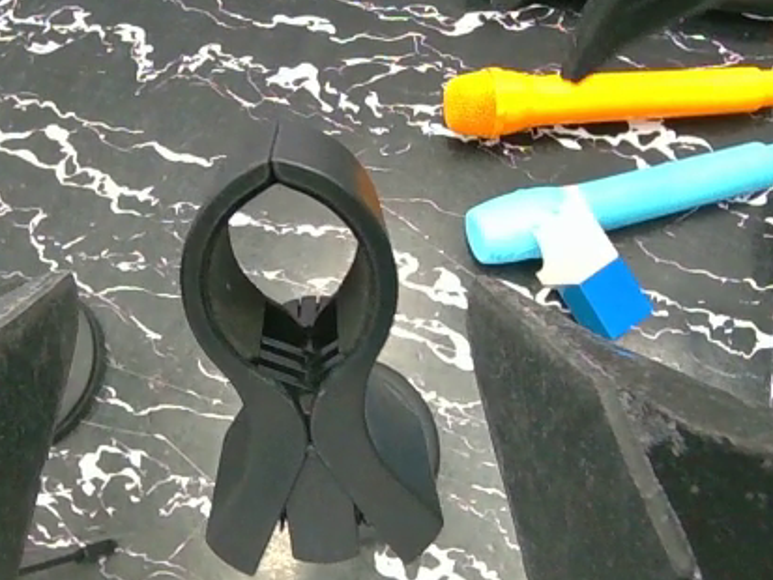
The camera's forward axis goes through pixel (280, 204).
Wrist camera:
Can you work out the 3D position of the orange microphone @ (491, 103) relative to the camera? Please use x forward, y left, z up and give the numbers in inches.
(19.4, -5.6, 2.7)
